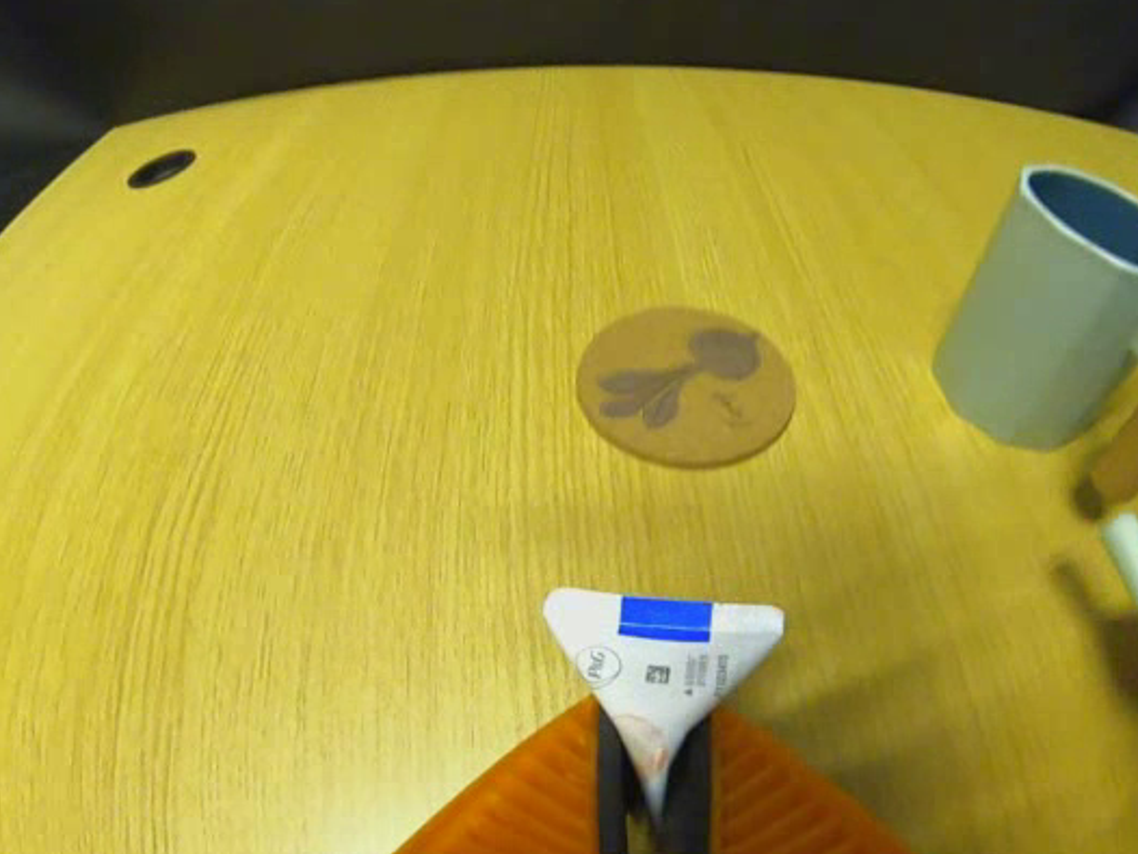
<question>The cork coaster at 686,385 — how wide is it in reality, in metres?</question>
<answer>around 0.09 m</answer>
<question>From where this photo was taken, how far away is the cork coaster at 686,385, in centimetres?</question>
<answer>around 27 cm</answer>
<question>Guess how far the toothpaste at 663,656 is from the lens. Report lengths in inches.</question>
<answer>around 5 in</answer>
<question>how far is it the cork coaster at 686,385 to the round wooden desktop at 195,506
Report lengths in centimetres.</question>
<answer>around 20 cm</answer>
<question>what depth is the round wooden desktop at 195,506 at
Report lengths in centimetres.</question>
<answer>around 22 cm</answer>
